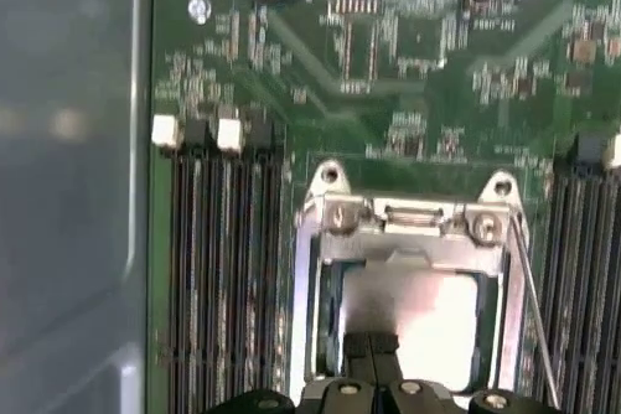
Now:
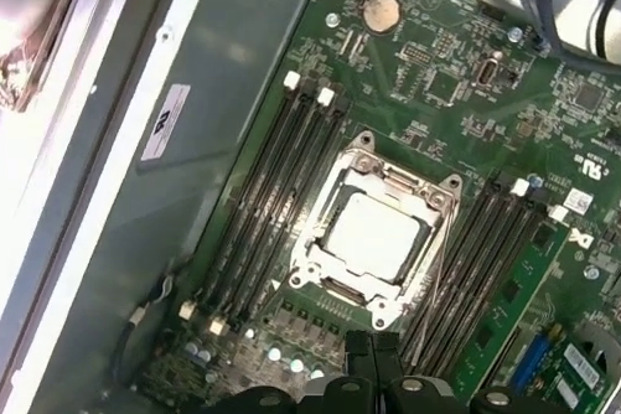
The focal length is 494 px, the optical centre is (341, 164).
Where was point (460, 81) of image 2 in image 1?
[442, 18]
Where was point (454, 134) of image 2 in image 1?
[469, 108]
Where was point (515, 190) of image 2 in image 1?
[616, 160]
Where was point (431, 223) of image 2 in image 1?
[494, 270]
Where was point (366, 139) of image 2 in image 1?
[330, 174]
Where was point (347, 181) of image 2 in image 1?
[327, 255]
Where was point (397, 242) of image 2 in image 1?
[449, 323]
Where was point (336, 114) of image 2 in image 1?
[262, 156]
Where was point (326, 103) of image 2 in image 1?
[236, 145]
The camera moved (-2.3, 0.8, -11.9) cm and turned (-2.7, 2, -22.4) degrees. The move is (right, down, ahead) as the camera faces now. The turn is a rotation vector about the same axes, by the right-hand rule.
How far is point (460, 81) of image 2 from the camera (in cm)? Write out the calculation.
Same point in image 1: (442, 18)
Lens distortion: small
Without the rotation = (442, 18) rotated by (2.7, -2, 22.4) degrees = (478, 41)
Parallax in y = 41 − 81 = -40 px
Pixels from centre = 41 − 164 = -123 px
Depth = (focal length × move down − pixels from centre × move ahead) / parallax = (494 × 0.8 − (-123) × (-11.9)) / (-40) = (395.2 − 1463.7) / (-40) = -1068.5 / (-40) = 26.7 cm
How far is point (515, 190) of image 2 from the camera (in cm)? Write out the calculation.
Same point in image 1: (616, 160)
Lens distortion: small
Without the rotation = (616, 160) rotated by (2.7, -2, 22.4) degrees = (579, 237)
Parallax in x = 579 − 515 = 64 px
Pixels from centre = 579 − 341 = 238 px
Depth = (focal length × move right − pixels from centre × move ahead) / parallax = (494 × (-2.3) − 238 × (-11.9)) / 64 = (-1136.2 − (-2832.2)) / 64 = 1696 / 64 = 26.5 cm
